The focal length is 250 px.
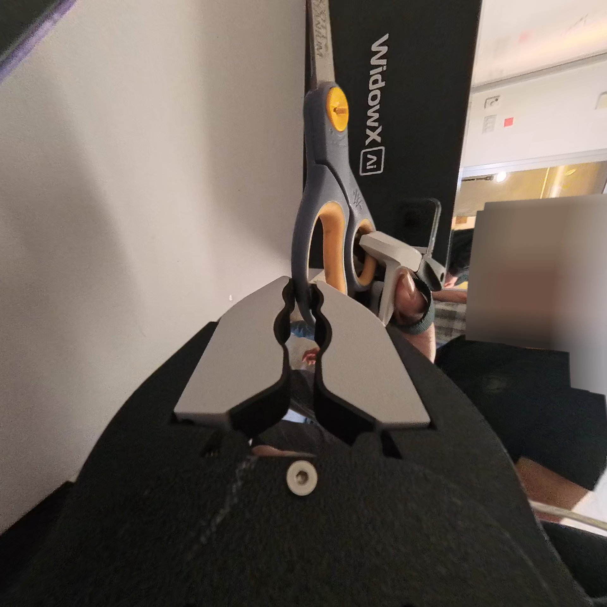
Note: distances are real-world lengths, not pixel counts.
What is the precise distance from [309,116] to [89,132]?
214 mm

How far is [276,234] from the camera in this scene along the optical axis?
45.1 centimetres

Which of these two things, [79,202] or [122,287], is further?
[122,287]

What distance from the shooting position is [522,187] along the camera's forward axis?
306.9 centimetres

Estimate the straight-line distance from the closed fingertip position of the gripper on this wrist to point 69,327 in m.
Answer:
0.215

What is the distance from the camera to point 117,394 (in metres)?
0.256

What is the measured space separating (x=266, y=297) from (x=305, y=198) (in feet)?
0.174

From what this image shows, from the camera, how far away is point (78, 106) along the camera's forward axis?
0.675ft

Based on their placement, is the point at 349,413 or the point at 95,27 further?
the point at 95,27

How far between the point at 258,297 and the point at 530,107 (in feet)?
13.393

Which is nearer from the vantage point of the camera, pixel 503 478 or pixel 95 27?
pixel 503 478

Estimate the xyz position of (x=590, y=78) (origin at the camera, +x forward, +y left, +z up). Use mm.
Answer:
(2408, -2713, 2124)

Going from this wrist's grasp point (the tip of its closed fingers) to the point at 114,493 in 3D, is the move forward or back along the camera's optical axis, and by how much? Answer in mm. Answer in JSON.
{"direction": "back", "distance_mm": 94}

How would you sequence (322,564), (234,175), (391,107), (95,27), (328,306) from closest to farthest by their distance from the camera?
(322,564) → (328,306) → (95,27) → (234,175) → (391,107)

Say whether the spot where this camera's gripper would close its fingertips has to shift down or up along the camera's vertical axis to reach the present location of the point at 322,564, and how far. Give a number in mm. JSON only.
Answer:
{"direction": "down", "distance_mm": 51}

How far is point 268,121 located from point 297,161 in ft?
0.310

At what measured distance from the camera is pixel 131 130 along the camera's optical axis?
0.786ft

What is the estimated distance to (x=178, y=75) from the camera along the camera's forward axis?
0.271 meters

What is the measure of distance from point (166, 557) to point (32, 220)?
258mm

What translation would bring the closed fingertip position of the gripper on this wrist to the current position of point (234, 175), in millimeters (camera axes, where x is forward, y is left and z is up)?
(208, 94, 165)

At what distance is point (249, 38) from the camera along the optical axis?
1.131ft

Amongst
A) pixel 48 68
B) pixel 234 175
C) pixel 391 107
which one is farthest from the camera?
pixel 391 107

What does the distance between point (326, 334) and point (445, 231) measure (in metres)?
0.389

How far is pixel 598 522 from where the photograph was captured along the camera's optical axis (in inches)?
13.13

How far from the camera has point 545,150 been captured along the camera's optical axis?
2.767 metres

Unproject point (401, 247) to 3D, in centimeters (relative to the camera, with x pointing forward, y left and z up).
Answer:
(16.9, -6.5, 3.7)

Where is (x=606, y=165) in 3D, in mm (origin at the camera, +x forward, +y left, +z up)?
(2643, -3142, 1429)
